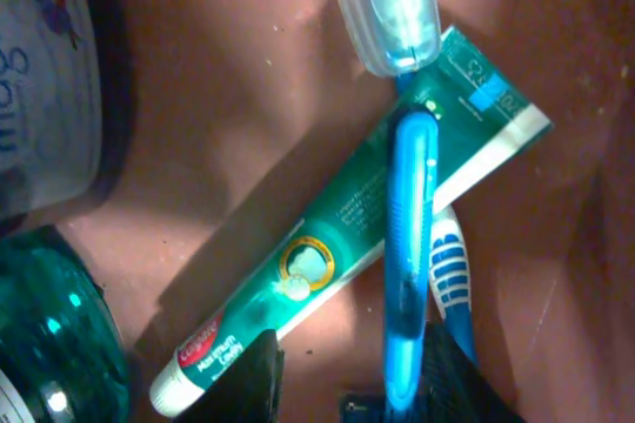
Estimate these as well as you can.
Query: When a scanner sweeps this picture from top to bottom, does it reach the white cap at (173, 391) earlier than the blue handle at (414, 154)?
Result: no
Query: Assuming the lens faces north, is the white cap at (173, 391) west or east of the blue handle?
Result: west
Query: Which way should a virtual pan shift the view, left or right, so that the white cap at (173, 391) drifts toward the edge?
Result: right
